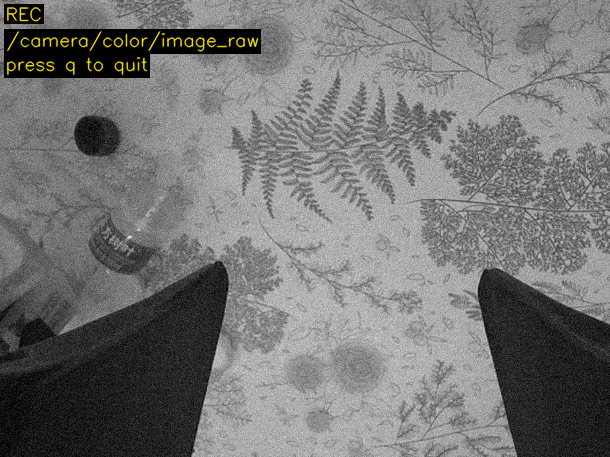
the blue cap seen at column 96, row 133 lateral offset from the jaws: Left: 0.202 m.
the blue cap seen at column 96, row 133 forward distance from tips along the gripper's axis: 0.193 m.
